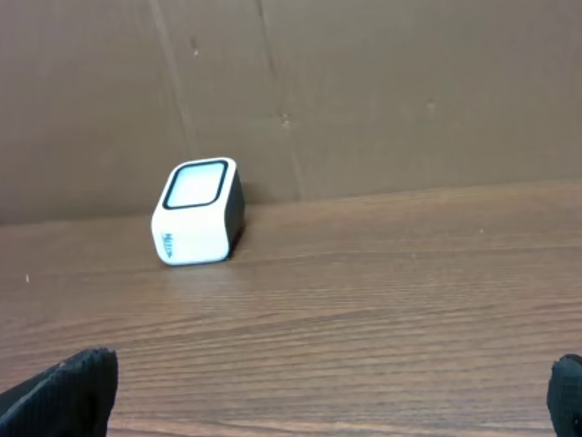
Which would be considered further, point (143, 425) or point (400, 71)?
point (400, 71)

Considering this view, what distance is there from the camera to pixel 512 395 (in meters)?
0.293

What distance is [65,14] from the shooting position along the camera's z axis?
2.087 feet

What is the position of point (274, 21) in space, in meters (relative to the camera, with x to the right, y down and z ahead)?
(-0.020, -0.246, 0.569)

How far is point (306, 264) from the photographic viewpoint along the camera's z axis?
0.500 meters

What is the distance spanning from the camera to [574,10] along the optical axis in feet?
1.573

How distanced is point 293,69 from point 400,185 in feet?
0.694

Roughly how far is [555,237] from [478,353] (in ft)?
0.628

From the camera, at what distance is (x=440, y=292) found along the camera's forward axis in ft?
1.336

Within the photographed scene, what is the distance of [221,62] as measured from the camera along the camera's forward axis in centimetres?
61.0

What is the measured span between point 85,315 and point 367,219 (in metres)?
0.333

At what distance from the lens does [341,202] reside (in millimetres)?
629

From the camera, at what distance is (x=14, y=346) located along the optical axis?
475 millimetres

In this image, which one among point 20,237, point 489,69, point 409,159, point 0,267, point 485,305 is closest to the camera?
point 485,305

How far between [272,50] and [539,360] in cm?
46.4

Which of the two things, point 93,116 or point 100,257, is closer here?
point 100,257

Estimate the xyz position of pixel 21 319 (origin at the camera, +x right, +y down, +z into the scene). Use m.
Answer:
(-0.288, 0.108, 0.521)

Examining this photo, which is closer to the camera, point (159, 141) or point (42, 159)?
point (159, 141)

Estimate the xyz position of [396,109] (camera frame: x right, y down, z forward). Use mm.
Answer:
(138, -141, 579)

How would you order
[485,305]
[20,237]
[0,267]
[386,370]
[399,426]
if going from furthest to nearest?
[20,237], [0,267], [485,305], [386,370], [399,426]

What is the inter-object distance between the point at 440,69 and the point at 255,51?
0.236 metres

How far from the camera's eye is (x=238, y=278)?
505 millimetres

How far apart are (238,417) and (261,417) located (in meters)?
0.017
